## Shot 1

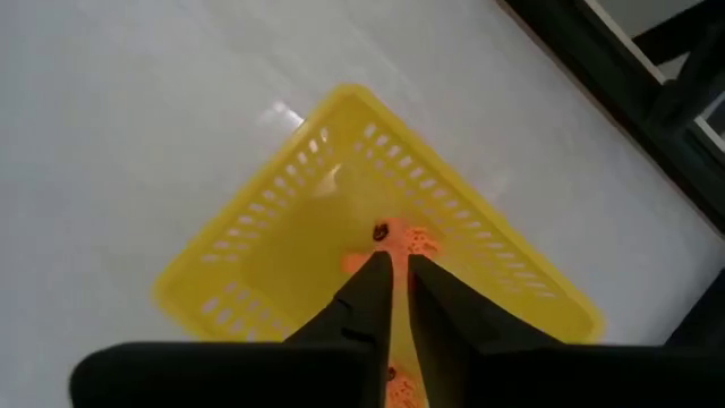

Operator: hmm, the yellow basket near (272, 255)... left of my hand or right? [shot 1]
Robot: left
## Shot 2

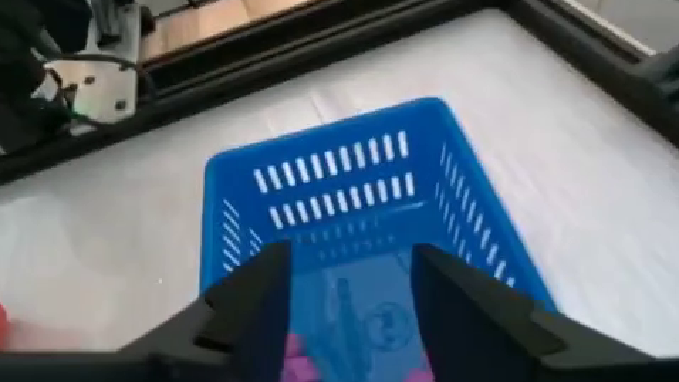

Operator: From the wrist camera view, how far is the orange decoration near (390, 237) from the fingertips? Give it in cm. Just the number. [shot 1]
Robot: 9.4
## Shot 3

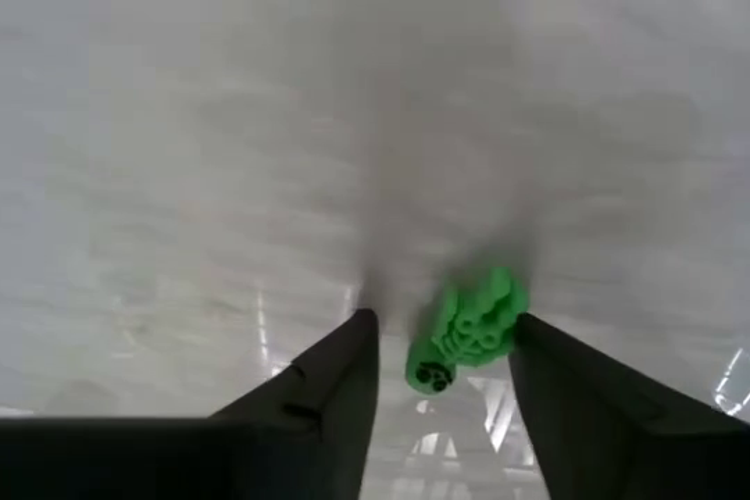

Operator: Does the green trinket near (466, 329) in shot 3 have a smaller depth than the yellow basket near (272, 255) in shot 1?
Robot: Yes
